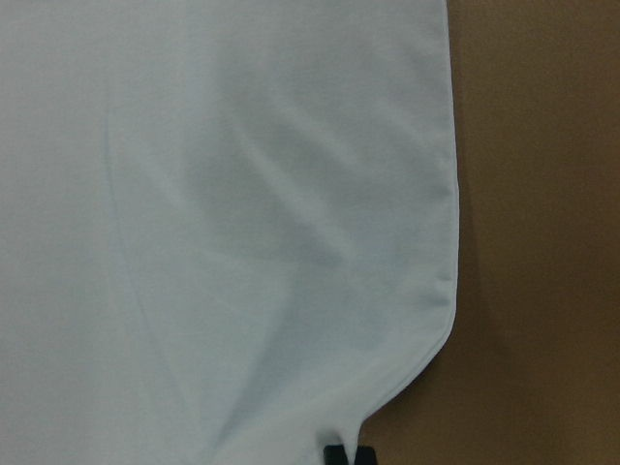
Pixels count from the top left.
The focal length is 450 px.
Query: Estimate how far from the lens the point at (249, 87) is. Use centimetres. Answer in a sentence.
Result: In this image, the depth of the point at (249, 87) is roughly 24.8 cm.
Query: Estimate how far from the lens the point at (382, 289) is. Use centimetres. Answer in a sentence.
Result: In this image, the depth of the point at (382, 289) is roughly 22.6 cm.
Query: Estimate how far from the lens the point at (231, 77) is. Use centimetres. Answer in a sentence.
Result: In this image, the depth of the point at (231, 77) is roughly 25.0 cm.
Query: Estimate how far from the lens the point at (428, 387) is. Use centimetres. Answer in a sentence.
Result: In this image, the depth of the point at (428, 387) is roughly 22.0 cm.
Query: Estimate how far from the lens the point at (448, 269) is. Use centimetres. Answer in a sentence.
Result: In this image, the depth of the point at (448, 269) is roughly 22.0 cm.
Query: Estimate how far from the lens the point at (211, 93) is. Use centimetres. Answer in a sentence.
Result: In this image, the depth of the point at (211, 93) is roughly 25.3 cm.
